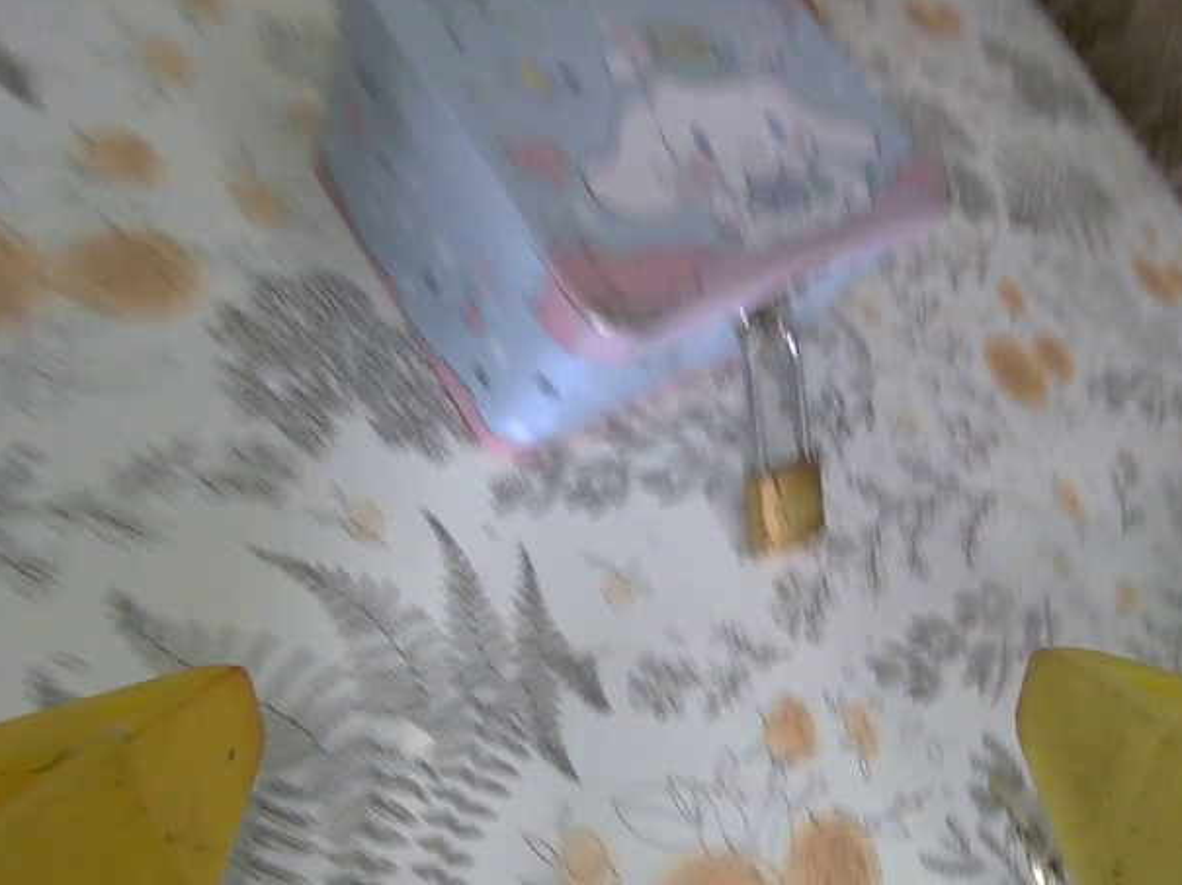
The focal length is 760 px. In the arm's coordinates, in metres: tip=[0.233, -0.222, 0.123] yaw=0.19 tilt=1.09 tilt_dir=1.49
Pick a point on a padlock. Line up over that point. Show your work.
Padlock: at (784, 503)
Spot straight below the gripper: (423, 795)
Error right in the image ≈ 0.097 m
Error up in the image ≈ 0.085 m
Image right, in the arm's axes = (cos(yaw), sin(yaw)) = (cos(0.19), sin(0.19)) = (0.982, 0.189)
Image up, in the arm's axes = (-sin(yaw), cos(yaw)) = (-0.189, 0.982)
Move = error right · image right + error up · image up = 0.097 · (0.982, 0.189) + 0.085 · (-0.189, 0.982) = (0.079, 0.102) m
New position = tip + move = (0.233, -0.222) + (0.079, 0.102) = (0.312, -0.120) m
Distance to move = √(0.079² + 0.102²) = 0.129 m
Lined up before moving (within 0.02 m)? 0.129 ≥ 0.02, so no
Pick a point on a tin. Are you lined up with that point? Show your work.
Tin: at (618, 161)
Spot straight below the gripper: (423, 795)
Error right in the image ≈ 0.011 m
Error up in the image ≈ 0.137 m
Image right, in the arm's axes = (cos(yaw), sin(yaw)) = (cos(0.19), sin(0.19)) = (0.982, 0.189)
Image up, in the arm's axes = (-sin(yaw), cos(yaw)) = (-0.189, 0.982)
Move = error right · image right + error up · image up = 0.011 · (0.982, 0.189) + 0.137 · (-0.189, 0.982) = (-0.015, 0.137) m
New position = tip + move = (0.233, -0.222) + (-0.015, 0.137) = (0.218, -0.085) m
Distance to move = √((-0.015)² + 0.137²) = 0.138 m
Lined up (within 0.02 m)? 0.138 ≥ 0.02, so no
